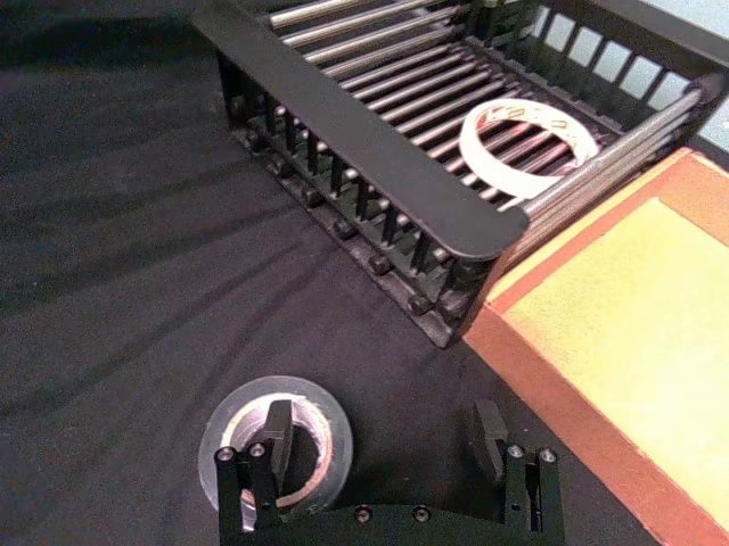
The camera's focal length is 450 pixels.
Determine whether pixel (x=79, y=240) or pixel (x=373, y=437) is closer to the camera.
pixel (x=373, y=437)
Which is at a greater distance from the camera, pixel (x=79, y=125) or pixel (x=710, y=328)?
pixel (x=79, y=125)
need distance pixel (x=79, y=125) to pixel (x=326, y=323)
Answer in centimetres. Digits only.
23.4
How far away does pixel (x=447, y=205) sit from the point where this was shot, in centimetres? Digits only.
17.1
